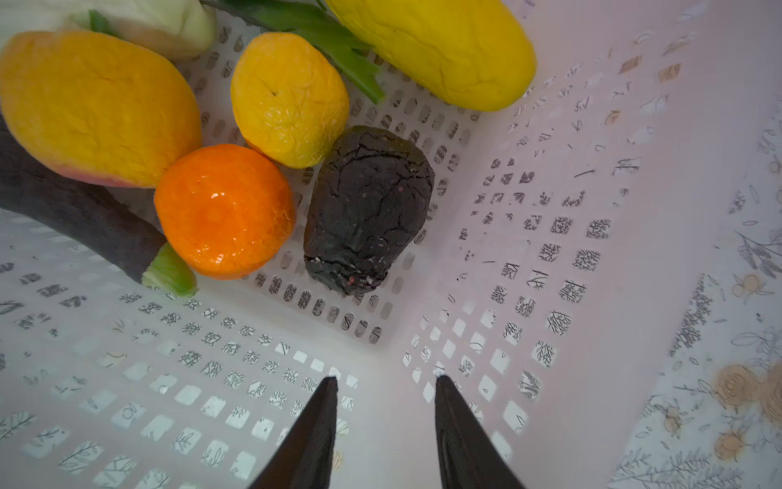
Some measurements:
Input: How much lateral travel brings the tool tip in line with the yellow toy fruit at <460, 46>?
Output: Right by 1.3 inches.
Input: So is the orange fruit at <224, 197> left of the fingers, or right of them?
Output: Left.
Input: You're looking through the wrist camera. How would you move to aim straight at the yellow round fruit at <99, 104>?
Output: Left by 4.5 inches, then up by 3.3 inches.
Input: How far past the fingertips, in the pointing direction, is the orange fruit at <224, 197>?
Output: About 2.1 inches.
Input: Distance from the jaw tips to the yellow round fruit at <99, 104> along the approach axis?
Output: About 2.4 inches.
